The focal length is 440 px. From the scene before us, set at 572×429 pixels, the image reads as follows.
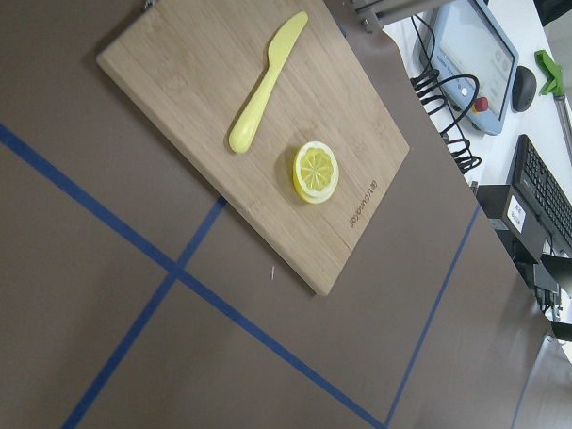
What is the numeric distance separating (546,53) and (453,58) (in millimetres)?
497

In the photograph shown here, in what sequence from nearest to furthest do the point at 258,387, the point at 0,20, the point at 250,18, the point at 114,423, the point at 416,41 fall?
the point at 0,20
the point at 114,423
the point at 250,18
the point at 258,387
the point at 416,41

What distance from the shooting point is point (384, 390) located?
23.46 inches

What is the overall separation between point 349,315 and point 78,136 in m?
0.367

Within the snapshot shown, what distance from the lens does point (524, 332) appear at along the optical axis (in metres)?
0.886

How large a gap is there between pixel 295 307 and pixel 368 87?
10.94 inches

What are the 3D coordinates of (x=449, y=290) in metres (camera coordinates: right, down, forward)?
(0.258, 0.121, 0.696)

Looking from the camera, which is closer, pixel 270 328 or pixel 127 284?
pixel 127 284

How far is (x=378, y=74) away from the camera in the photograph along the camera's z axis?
56.4 centimetres

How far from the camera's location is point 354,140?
0.521m

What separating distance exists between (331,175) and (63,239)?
10.40 inches

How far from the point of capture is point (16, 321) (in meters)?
0.315

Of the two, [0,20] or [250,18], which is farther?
[250,18]

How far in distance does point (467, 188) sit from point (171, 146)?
0.523m

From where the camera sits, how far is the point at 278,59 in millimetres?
436

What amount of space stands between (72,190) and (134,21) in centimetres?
15.0

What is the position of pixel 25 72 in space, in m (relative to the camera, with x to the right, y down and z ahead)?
(-0.188, -0.103, 0.314)

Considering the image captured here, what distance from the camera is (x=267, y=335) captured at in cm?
46.4

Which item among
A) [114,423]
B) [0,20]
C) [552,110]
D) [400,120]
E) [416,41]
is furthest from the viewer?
[552,110]

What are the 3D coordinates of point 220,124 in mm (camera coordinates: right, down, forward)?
(-60, -82, 403)

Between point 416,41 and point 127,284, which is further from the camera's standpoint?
point 416,41

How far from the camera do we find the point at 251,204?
42.6cm

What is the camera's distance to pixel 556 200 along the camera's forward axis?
46.84 inches
